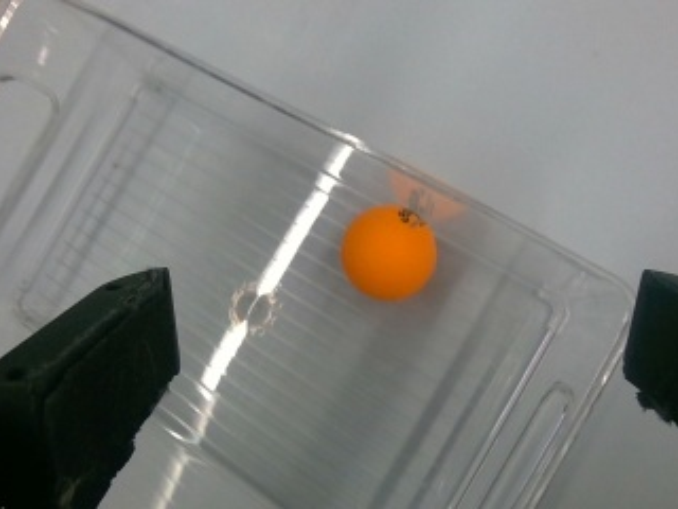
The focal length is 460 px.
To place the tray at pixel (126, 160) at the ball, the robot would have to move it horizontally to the right in the image.
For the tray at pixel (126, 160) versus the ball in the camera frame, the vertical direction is up.
